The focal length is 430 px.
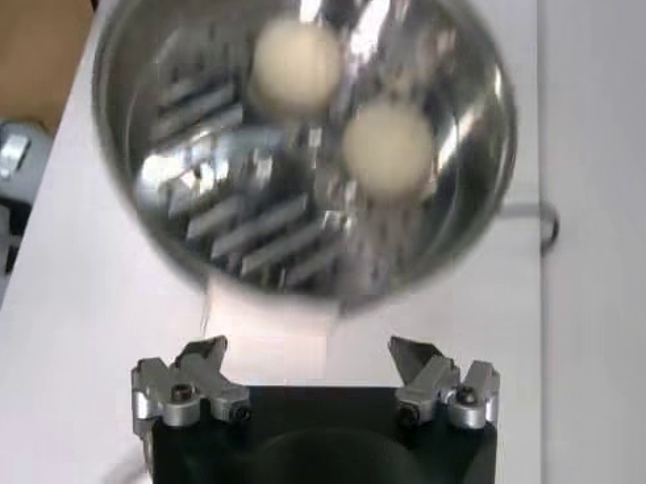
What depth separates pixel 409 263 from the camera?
14.04 inches

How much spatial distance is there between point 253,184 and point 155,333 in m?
0.207

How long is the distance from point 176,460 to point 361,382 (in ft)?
1.205

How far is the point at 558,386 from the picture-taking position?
50.9 centimetres

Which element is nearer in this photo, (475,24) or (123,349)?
(475,24)

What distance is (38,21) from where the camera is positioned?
130.6 cm

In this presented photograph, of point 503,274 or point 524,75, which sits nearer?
point 503,274

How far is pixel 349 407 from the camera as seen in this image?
0.509 feet

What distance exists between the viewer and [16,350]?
0.409 metres

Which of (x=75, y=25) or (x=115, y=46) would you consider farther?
(x=75, y=25)

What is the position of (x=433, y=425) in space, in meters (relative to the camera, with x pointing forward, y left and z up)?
(0.150, -0.038, -0.063)

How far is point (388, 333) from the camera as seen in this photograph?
1.605ft

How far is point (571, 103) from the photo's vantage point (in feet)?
2.025

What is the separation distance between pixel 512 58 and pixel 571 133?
5.22 inches

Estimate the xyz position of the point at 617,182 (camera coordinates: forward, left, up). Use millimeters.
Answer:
(604, -391, 80)

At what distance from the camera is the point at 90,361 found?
0.420 metres

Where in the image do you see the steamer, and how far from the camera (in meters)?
(192, 158), 0.341 meters

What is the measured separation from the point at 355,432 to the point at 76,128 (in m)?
0.491
